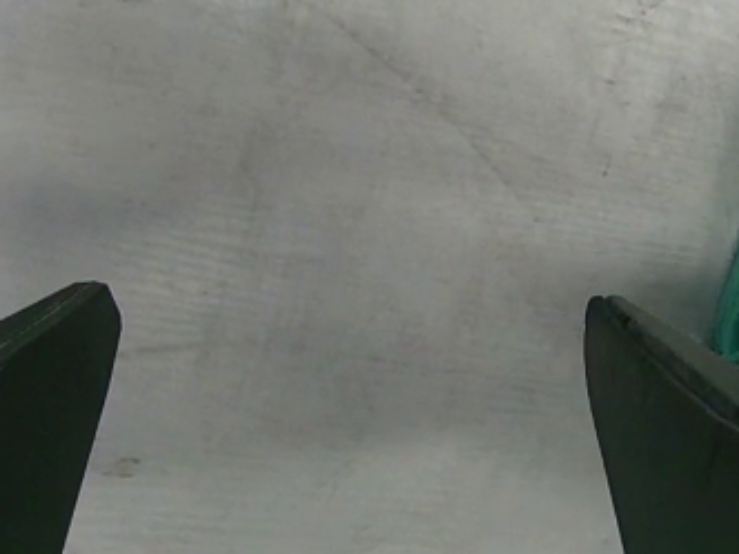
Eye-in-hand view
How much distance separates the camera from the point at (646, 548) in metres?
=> ~0.119 meters
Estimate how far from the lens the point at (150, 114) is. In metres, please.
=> ~0.207 meters
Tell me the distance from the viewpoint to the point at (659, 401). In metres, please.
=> ~0.113 meters
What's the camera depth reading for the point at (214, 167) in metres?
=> ~0.217 meters
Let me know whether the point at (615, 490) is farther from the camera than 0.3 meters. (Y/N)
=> N
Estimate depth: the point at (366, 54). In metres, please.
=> ~0.219 meters
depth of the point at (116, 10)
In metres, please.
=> ~0.197 meters
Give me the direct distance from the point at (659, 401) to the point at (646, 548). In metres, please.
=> ~0.021 meters
